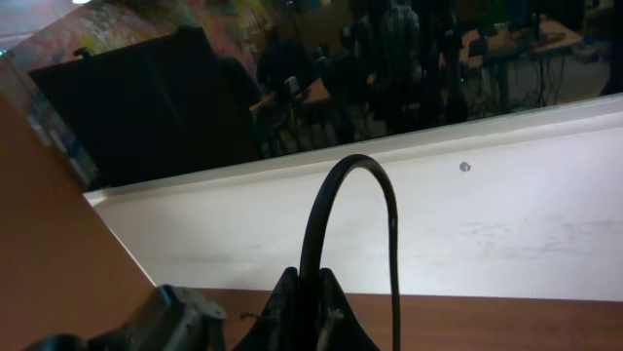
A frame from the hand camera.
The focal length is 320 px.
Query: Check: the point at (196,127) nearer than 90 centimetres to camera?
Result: No
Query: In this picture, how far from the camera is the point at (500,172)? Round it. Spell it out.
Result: Fifty-four centimetres
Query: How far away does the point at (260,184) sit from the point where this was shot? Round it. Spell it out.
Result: Seventy-three centimetres
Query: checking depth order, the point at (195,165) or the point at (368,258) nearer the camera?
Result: The point at (368,258)
